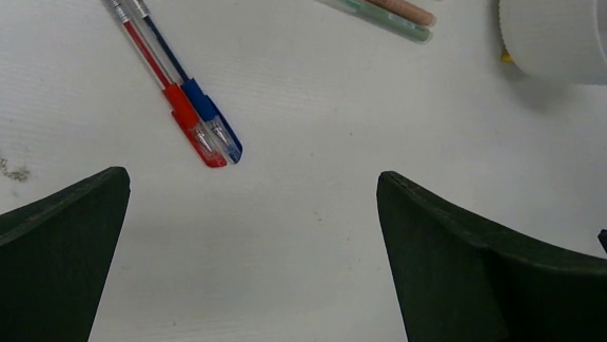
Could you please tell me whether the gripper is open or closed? It is open.
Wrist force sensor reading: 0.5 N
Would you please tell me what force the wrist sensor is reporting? The wrist force sensor is reporting 0.5 N.
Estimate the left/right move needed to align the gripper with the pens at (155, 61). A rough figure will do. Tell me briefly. Maybe 63 millimetres left.
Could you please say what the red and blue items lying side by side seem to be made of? Mostly plastic
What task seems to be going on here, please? The robot seems to be getting ready to pick up pens from a white surface.
